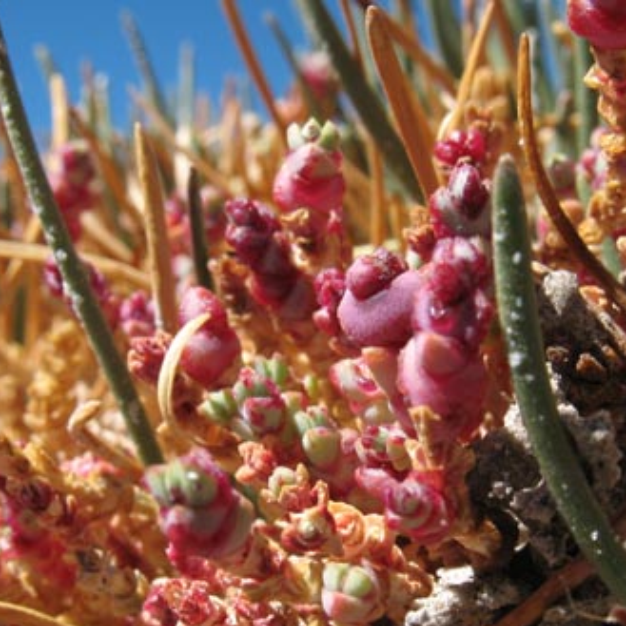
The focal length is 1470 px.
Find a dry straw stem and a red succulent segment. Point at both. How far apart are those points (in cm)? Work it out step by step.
Dry straw stem: at (552, 198), depth ≈ 12.6 cm
Red succulent segment: at (269, 261), depth ≈ 12.5 cm
Difference in the image plane ≈ 2.5 cm
Depth difference = 12.6 - 12.5 = 0.1 cm
Total distance = √(difference in the image plane² + depth difference²) = √(2.5² + 0.1²) = 2.5 cm
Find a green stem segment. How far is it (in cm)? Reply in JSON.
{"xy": [550, 423], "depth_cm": 9.7}
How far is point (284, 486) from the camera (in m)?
0.107
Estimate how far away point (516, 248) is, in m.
0.094
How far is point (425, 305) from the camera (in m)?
0.098
